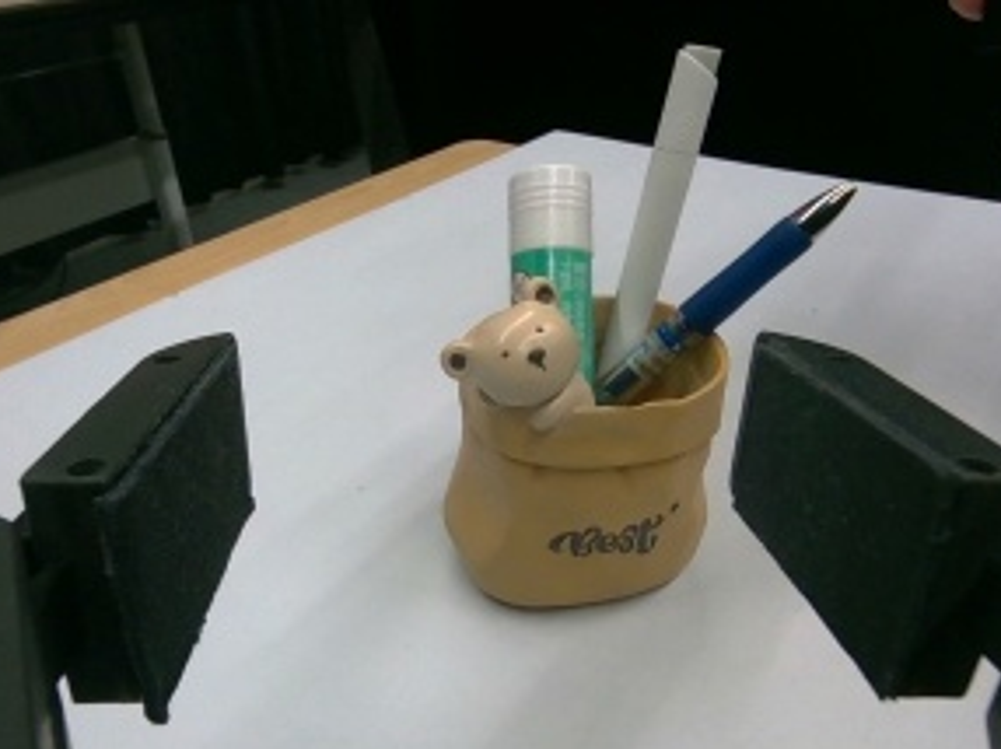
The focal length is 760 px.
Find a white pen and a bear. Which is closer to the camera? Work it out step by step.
White pen: pixel (666, 190), depth ≈ 22.1 cm
Bear: pixel (523, 358), depth ≈ 18.8 cm
Comparison: 18.8 < 22.1
Closer: bear
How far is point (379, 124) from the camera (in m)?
1.54
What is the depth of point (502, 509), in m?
0.22
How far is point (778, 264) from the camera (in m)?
0.21
